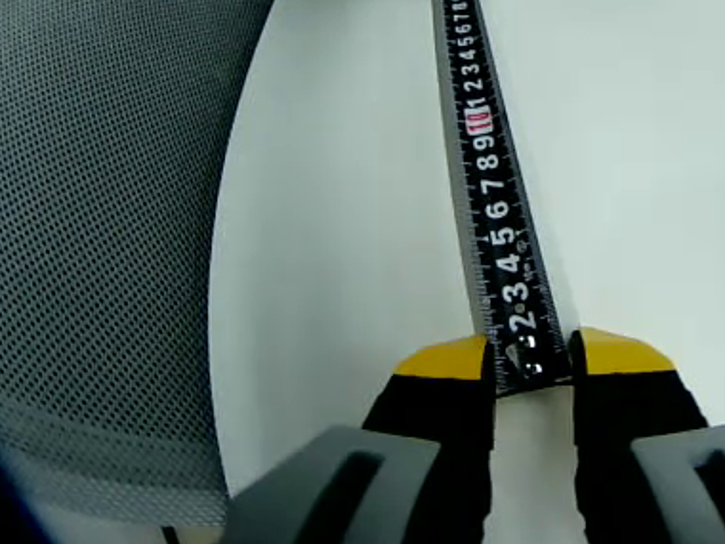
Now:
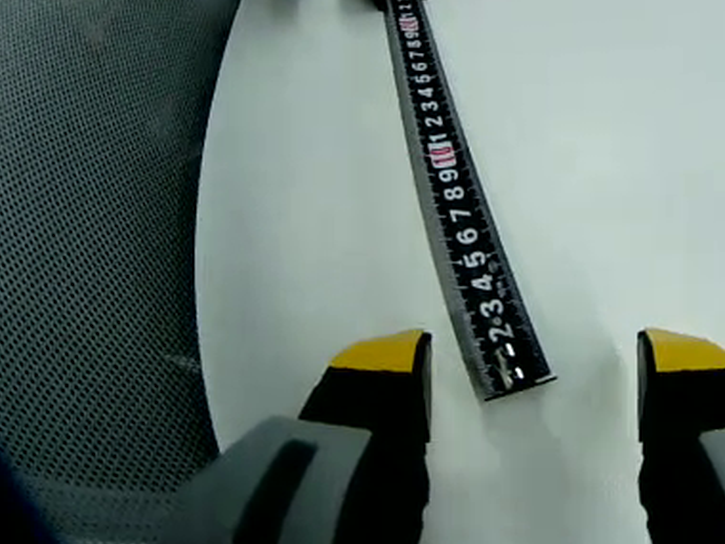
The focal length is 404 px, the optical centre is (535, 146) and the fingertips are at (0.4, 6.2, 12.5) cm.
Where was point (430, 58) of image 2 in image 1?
[474, 18]
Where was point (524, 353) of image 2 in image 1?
[546, 347]
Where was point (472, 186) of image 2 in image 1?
[507, 154]
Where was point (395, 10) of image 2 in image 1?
out of view
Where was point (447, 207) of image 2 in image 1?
[478, 177]
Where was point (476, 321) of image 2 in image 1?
[495, 306]
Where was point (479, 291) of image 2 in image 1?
[504, 272]
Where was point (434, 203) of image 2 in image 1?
[464, 172]
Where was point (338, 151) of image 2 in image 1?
[370, 115]
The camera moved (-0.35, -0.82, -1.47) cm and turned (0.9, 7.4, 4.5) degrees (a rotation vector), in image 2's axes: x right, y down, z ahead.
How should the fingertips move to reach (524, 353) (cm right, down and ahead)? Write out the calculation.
In image 1: (546, 347)
Lens distortion: too large to triangulate
Depth by eye ≈ 12.6 cm
Right of the camera ≈ -0.4 cm
Down from the camera ≈ 7.1 cm
From the fingertips = (right, down, depth) − fingertips = (-0.4, 7.1, 12.6) − (0.4, 6.2, 12.5) = (-0.8, 0.9, 0.1) cm
Would closing now pinch that exact spot? yes
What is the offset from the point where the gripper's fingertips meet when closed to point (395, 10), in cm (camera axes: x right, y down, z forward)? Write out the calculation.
In image 1: out of view, so can't triangulate
Depth by eye ≈ 23.2 cm
Right of the camera ≈ -8.7 cm
Down from the camera ≈ -8.5 cm
From the fingertips = (right, down, depth) − fingertips = (-8.7, -8.5, 23.2) − (0.4, 6.2, 12.5) = (-9.1, -14.7, 10.7) cm
Would closing now pinch that exact spot? no
